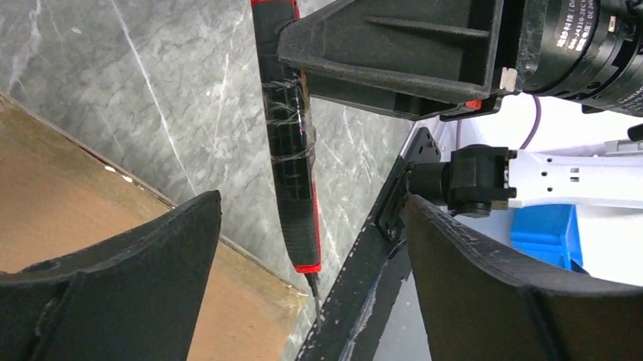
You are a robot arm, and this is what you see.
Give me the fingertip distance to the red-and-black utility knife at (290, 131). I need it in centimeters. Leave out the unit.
2.9

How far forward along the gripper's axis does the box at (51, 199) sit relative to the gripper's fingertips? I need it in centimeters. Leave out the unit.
2.4

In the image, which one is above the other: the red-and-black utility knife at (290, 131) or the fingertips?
the red-and-black utility knife at (290, 131)

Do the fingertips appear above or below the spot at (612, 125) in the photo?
below

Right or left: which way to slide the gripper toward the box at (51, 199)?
left

